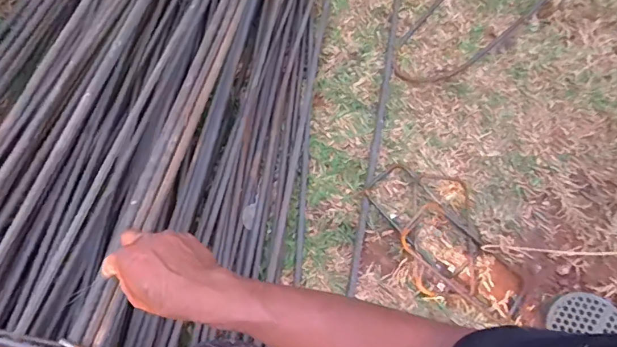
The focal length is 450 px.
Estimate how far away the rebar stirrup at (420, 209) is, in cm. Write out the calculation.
Edge pixels: (379, 174), (469, 265)
Actual span ≈ 26.7 cm
Span in the image = √((469 − 379)² + (265 − 174)²) = 128 px
Depth = focal length × actual span / span in the image = 450 × 26.7 / 128 = 93.9 cm
